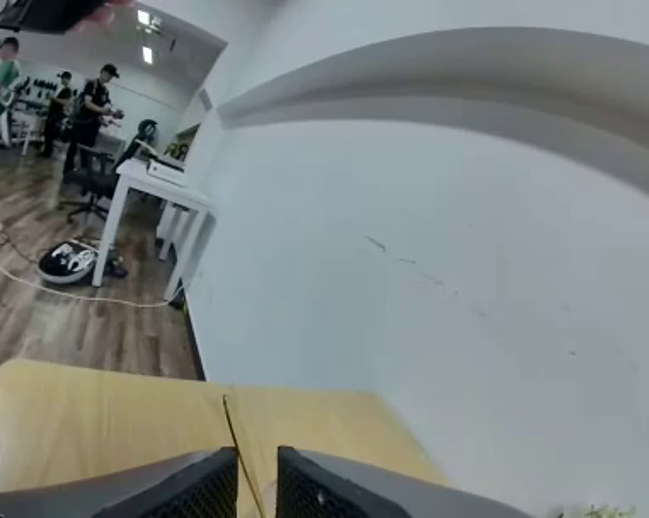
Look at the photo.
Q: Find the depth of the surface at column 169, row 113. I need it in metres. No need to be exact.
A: 5.05 metres
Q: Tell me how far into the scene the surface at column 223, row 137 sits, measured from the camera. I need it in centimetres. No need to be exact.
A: 206 centimetres
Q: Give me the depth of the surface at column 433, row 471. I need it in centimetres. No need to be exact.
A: 35 centimetres
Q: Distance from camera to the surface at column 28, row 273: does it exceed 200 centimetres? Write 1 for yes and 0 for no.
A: 0
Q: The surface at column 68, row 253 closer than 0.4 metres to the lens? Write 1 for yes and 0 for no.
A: 0
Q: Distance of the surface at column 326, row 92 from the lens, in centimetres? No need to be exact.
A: 106 centimetres
